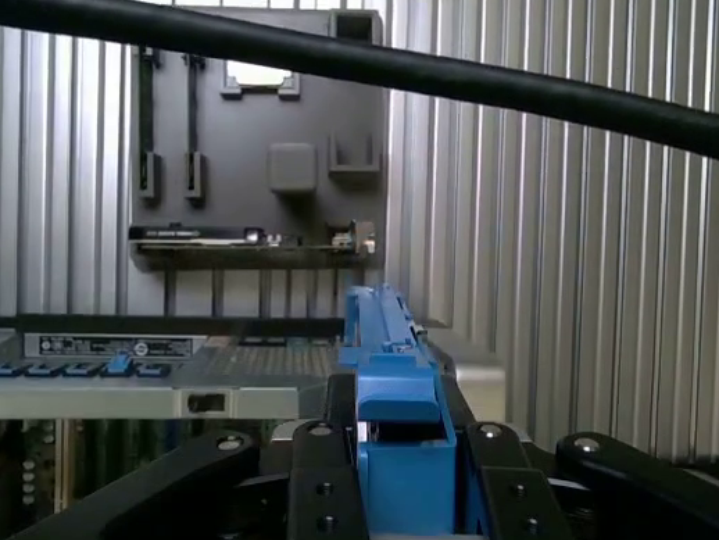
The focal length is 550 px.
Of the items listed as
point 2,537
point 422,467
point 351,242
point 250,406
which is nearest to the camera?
point 422,467

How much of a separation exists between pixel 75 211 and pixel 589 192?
0.44m

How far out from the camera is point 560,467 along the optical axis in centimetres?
10.5

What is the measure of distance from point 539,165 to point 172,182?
0.32 meters

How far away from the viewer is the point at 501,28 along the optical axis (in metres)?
0.48

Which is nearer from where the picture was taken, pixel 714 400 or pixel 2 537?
pixel 2 537

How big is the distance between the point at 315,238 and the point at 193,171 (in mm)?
111

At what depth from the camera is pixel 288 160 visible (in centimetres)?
31.6

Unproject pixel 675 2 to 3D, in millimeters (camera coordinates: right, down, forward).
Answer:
(291, -247, 496)

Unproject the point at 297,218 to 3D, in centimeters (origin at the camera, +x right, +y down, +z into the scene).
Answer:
(-5.2, -4.3, 45.5)

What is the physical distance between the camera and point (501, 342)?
0.49 metres

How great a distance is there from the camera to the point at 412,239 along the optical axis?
47.3 centimetres

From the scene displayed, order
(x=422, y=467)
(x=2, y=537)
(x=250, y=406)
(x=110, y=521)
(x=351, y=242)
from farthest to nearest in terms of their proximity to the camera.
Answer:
1. (x=2, y=537)
2. (x=351, y=242)
3. (x=250, y=406)
4. (x=422, y=467)
5. (x=110, y=521)

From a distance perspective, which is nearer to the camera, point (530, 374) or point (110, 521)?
point (110, 521)

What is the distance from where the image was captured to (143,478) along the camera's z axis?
0.295ft

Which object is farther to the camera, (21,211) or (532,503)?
(21,211)

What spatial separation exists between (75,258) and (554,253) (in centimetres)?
41.0

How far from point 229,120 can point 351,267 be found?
159 mm

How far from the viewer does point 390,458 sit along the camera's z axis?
0.11 meters

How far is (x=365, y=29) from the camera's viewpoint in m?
0.44

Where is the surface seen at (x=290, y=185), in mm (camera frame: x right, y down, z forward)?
(-40, -49, 317)

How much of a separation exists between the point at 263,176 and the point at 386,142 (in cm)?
11.0

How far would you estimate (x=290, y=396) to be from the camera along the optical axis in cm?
30.0
